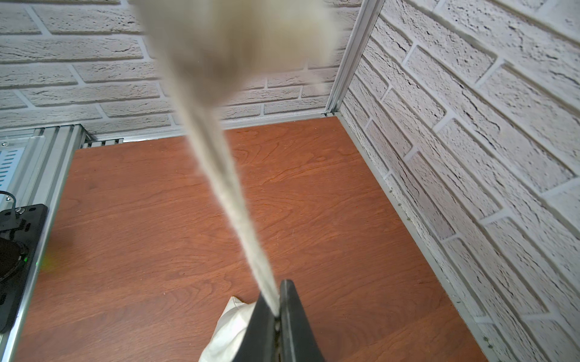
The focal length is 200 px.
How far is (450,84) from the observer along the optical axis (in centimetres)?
37.1

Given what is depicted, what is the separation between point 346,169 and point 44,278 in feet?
2.04

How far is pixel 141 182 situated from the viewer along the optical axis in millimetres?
443

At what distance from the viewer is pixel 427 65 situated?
0.40m

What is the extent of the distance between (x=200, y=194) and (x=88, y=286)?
0.22 m

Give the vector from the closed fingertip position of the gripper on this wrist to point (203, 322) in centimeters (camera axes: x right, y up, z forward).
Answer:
(-12.3, -16.7, 23.3)

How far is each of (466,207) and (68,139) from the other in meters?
0.86

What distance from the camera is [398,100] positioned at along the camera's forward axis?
477 millimetres

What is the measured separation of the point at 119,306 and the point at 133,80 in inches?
16.76

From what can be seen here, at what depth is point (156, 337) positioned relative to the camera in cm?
31.1

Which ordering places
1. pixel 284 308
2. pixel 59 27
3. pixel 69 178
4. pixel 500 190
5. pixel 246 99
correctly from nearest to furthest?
pixel 284 308 < pixel 500 190 < pixel 59 27 < pixel 69 178 < pixel 246 99

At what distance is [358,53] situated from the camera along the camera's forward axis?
563 mm

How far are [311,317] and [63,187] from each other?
543mm

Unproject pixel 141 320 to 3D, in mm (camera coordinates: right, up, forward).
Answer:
(-217, -210, 320)

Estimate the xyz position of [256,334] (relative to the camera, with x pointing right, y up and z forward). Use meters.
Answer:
(-0.007, -0.044, 0.061)

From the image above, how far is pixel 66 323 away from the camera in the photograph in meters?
0.31

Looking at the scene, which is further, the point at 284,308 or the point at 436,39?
the point at 436,39

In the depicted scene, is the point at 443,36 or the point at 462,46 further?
the point at 443,36

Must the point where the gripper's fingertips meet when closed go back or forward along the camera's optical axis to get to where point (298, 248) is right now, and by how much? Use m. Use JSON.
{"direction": "forward", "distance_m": 0.315}

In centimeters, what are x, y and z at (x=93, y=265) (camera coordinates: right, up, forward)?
(-32.0, -14.2, 35.0)

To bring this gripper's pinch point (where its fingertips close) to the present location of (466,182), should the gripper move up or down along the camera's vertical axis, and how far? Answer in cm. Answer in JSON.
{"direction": "up", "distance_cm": 4.2}

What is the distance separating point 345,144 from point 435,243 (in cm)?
30.4

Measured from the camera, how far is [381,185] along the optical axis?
53.7cm

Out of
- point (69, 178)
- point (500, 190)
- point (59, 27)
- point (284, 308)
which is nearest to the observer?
point (284, 308)

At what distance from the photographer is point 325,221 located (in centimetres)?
44.7

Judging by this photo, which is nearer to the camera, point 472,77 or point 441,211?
point 472,77

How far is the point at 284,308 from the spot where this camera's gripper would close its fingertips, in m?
0.02
